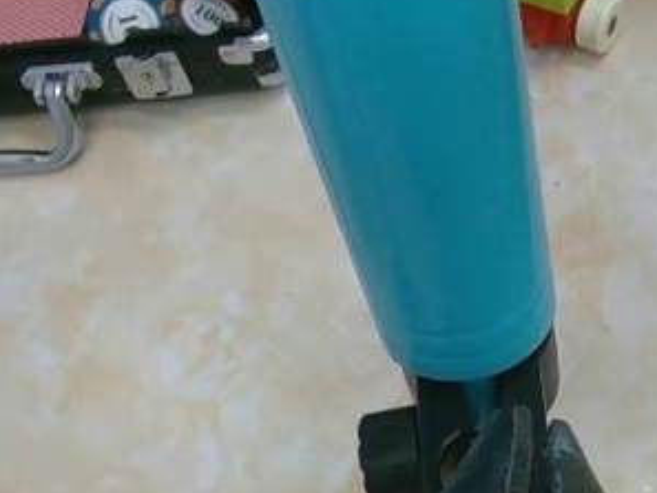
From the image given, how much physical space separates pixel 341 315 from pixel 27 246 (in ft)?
0.51

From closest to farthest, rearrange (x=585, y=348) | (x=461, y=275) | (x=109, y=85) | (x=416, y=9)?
(x=416, y=9), (x=461, y=275), (x=585, y=348), (x=109, y=85)

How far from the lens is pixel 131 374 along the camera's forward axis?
412mm

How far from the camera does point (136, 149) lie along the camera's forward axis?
19.04 inches

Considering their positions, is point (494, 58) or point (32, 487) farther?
point (32, 487)

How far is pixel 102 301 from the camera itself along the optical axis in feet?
1.43

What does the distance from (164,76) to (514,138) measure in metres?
0.35

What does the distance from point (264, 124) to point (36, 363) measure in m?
0.15

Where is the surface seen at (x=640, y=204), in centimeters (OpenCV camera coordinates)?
(13.2, -1.9, 39.3)

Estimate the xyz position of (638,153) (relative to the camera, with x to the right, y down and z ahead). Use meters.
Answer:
(0.135, -0.042, 0.408)

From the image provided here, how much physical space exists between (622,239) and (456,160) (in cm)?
27.7

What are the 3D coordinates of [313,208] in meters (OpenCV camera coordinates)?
(-0.005, -0.016, 0.436)

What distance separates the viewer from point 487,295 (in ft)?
0.47

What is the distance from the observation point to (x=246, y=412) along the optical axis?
0.39m

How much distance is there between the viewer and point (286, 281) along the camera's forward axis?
41.8cm

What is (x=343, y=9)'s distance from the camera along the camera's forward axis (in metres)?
0.12

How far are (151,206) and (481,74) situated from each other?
351mm

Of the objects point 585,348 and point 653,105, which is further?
point 653,105

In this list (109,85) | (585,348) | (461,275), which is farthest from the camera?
(109,85)

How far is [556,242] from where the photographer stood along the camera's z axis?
0.39 meters

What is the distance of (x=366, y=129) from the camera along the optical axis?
128 mm

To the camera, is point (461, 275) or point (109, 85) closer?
point (461, 275)

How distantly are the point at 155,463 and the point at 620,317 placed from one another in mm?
190
